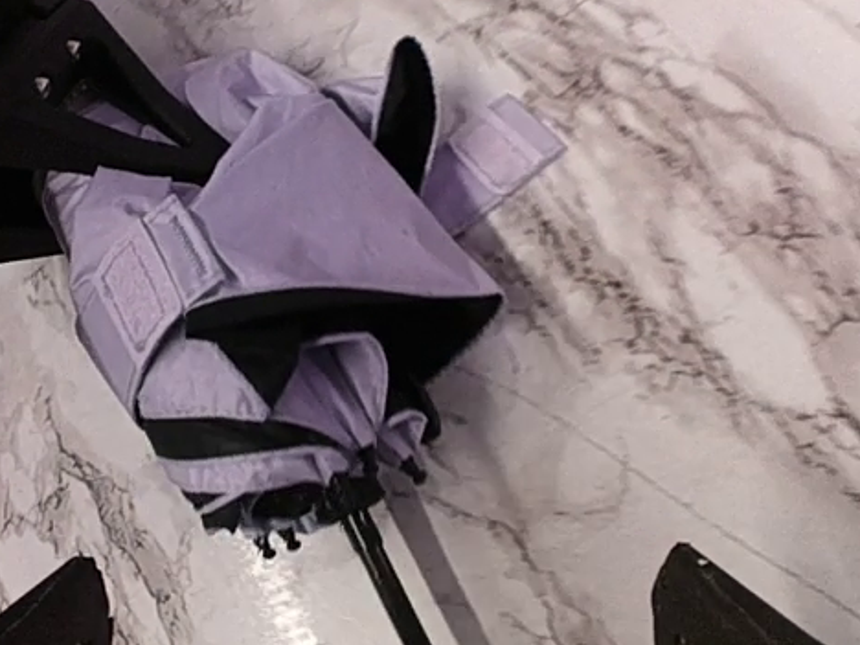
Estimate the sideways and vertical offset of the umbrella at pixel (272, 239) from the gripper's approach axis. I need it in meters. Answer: 0.025 left / 0.033 up
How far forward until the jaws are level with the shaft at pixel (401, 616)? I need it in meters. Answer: 0.039
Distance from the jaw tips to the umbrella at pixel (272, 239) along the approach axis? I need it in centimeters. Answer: 7.3
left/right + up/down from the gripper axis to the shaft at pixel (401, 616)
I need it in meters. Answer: 0.006 right / 0.064 down
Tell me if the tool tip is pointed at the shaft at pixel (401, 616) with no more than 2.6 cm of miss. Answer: no
